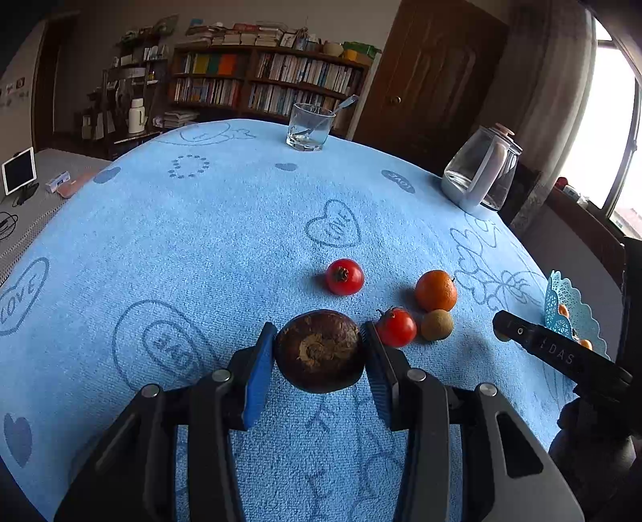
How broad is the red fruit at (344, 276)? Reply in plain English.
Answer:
2.7 cm wide.
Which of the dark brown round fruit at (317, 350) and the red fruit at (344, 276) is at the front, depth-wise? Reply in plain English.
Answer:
Looks like the dark brown round fruit.
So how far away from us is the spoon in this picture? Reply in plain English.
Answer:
Depth: 31.9 cm.
